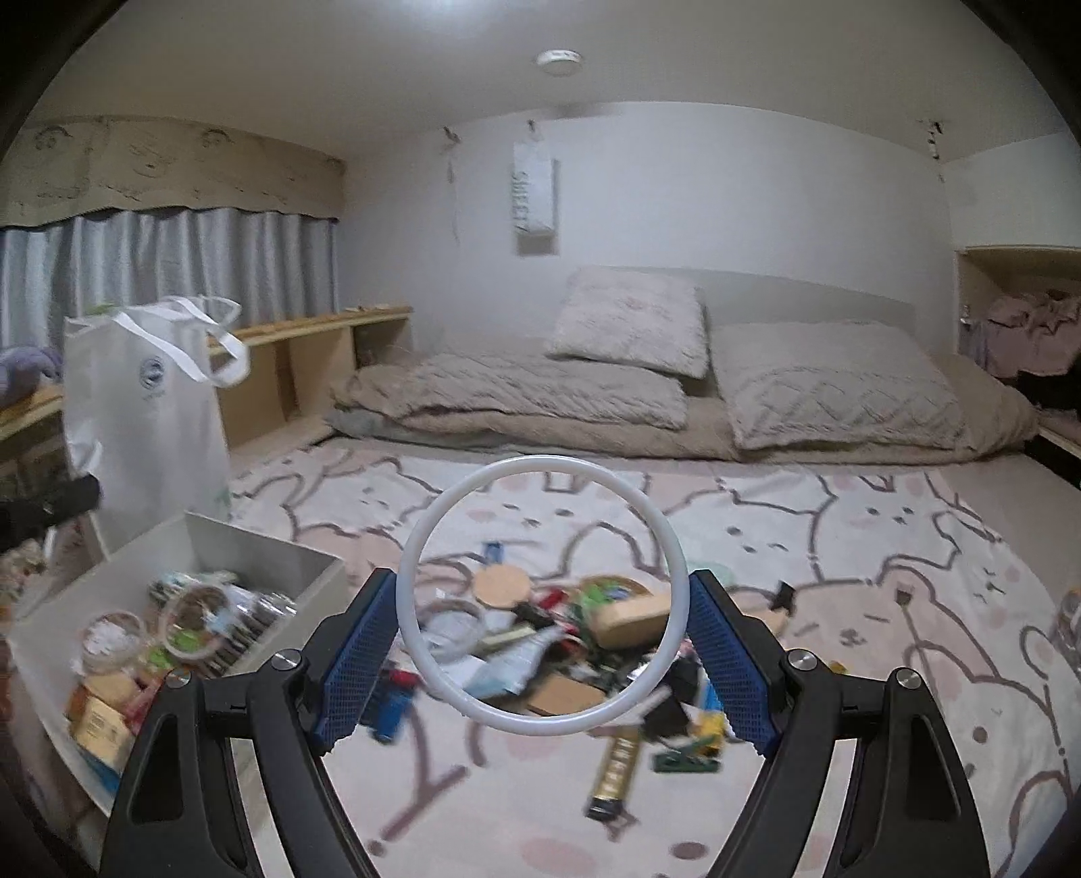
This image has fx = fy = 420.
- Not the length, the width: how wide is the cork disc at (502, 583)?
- 7 centimetres
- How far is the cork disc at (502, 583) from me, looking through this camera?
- 46 centimetres
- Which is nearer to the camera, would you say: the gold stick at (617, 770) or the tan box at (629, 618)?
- the gold stick
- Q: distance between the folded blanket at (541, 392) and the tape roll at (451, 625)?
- 58 centimetres
